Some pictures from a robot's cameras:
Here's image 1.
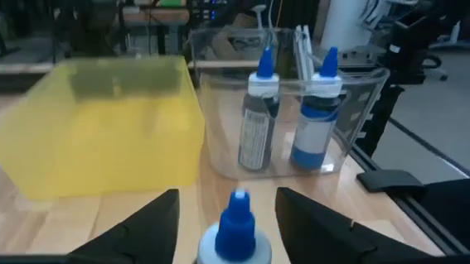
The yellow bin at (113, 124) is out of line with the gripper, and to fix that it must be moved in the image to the right.
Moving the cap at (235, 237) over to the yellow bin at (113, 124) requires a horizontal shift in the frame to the left.
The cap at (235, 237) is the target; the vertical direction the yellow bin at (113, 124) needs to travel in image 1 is down.
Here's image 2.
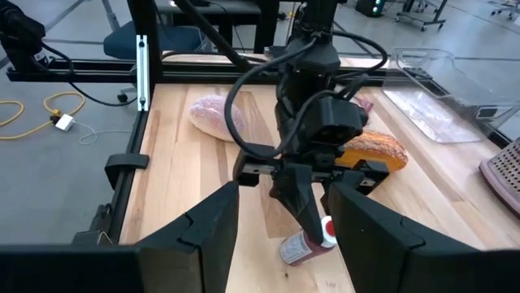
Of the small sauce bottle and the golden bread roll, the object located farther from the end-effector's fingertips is the golden bread roll.
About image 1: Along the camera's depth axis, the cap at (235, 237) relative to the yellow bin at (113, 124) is closer.
